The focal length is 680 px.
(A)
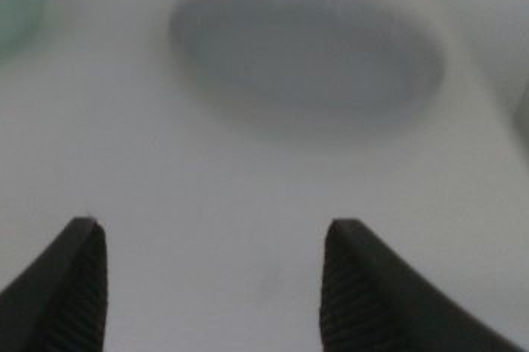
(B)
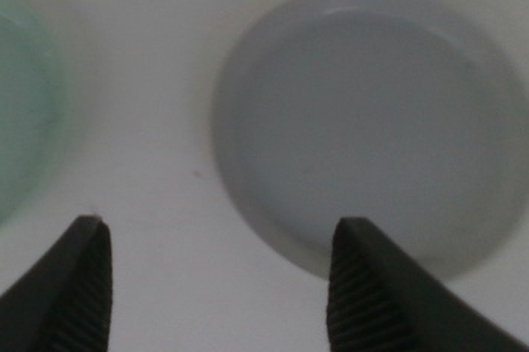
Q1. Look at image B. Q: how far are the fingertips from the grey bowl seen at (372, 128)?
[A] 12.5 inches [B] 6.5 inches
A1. A

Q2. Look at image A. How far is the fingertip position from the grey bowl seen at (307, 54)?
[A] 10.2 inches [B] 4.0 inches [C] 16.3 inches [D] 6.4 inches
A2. C

